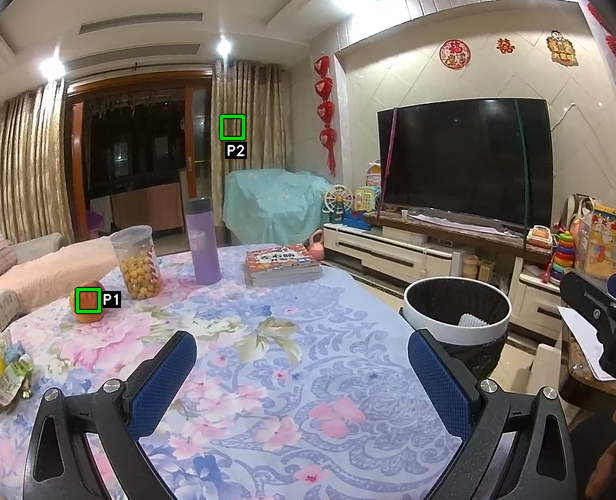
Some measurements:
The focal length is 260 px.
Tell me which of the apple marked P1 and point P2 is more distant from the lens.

point P2

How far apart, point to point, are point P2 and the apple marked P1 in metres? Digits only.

2.630

